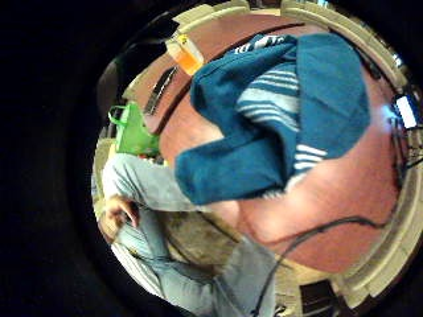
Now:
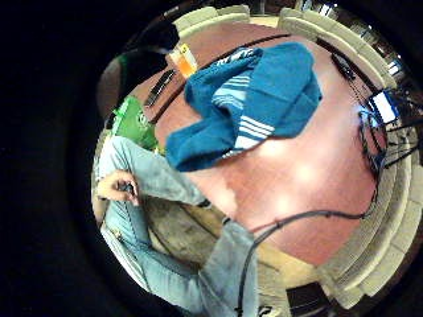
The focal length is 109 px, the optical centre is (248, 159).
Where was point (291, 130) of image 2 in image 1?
[342, 150]
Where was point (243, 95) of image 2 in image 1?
[293, 105]
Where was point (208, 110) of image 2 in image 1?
[231, 122]
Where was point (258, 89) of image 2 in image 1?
[314, 96]
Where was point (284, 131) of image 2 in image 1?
[335, 152]
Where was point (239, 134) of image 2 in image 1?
[296, 173]
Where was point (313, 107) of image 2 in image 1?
[367, 123]
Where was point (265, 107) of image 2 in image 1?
[323, 127]
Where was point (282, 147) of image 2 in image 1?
[330, 171]
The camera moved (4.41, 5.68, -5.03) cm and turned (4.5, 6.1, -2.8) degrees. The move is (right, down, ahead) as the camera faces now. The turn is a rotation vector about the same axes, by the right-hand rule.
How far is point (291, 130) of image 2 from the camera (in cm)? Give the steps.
Same point in image 1: (342, 150)
Lens distortion: too large to triangulate
Depth ≈ 17.5 cm
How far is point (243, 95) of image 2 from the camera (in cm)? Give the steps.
Same point in image 1: (293, 105)
Lens distortion: too large to triangulate
Depth ≈ 15.4 cm
